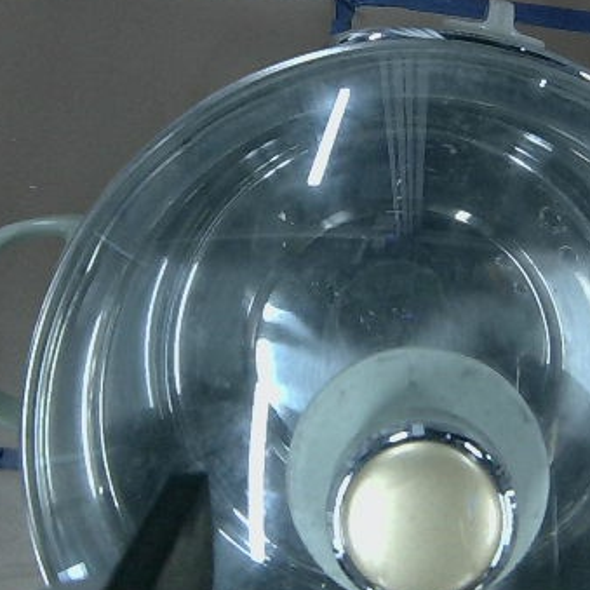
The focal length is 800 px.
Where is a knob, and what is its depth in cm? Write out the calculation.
Position in the image: (422, 519)
Edge pixels: (370, 457), (476, 584)
Span in pixels = sqrt((476 - 370)**2 + (584 - 457)**2) = 165 px
Actual span ~ 3.9 cm
Distance = focal length * actual span / span in pixels = 800 * 3.9 / 165 = 18.9 cm
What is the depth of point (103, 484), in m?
0.26
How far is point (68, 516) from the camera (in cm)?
25.0
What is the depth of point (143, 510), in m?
0.27
